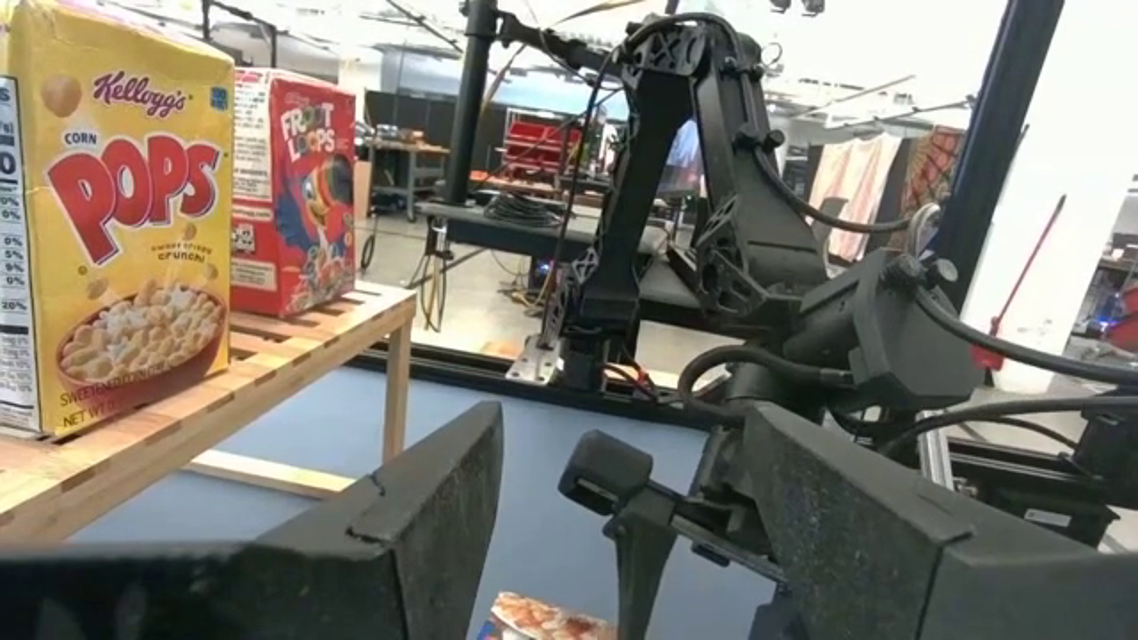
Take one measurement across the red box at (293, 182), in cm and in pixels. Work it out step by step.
Actual size: about 12.0 cm
Endpoints: (293, 73), (293, 313)
Size in pixels = 313 - 73 = 240 px
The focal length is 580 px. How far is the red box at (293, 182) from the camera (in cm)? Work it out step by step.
Depth = focal length * actual size / size in pixels = 580 * 12.0 / 240 = 29.0 cm
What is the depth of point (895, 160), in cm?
414.4
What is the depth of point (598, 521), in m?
0.45
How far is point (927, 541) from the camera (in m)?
0.06
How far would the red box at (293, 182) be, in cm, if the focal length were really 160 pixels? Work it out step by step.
Depth = focal length * actual size / size in pixels = 160 * 12.0 / 240 = 8.0 cm
